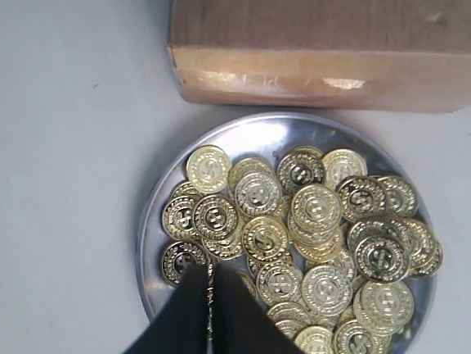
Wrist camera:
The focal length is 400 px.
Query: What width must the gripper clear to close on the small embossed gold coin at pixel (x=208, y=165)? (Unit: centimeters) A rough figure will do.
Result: 3 cm
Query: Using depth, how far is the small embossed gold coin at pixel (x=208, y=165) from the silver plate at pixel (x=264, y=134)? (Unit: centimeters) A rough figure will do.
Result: 5 cm
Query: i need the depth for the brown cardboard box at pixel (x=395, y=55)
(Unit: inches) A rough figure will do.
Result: 8 in
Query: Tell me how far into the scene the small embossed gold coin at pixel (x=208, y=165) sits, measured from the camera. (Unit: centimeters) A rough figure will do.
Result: 29 cm
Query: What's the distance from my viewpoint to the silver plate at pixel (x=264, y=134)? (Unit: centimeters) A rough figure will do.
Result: 30 cm
